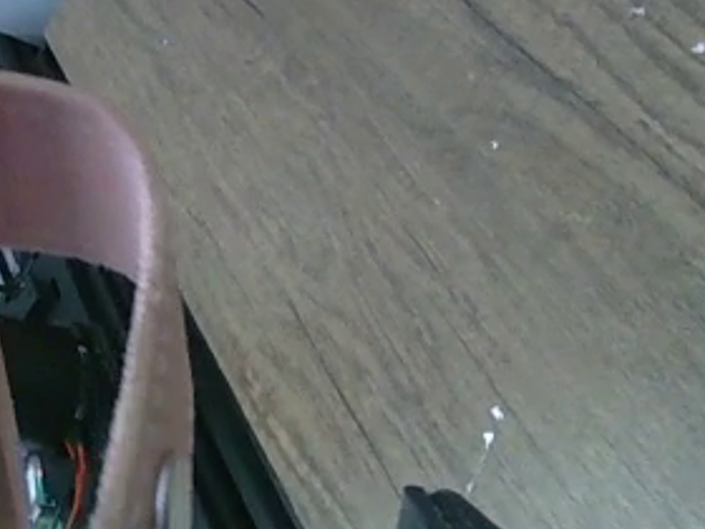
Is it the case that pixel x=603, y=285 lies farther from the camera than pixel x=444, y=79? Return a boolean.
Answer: False
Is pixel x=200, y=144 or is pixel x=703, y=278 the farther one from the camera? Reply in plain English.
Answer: Pixel x=200, y=144 lies farther out.
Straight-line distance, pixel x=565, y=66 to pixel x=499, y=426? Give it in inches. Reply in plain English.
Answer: About 4.8 in, straight-line.
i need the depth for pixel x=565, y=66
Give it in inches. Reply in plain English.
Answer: I'd estimate 13.5 in.
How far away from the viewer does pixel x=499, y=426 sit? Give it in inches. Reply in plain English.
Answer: 13.2 in, roughly.
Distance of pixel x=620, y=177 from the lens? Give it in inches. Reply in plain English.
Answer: Roughly 12.7 in.
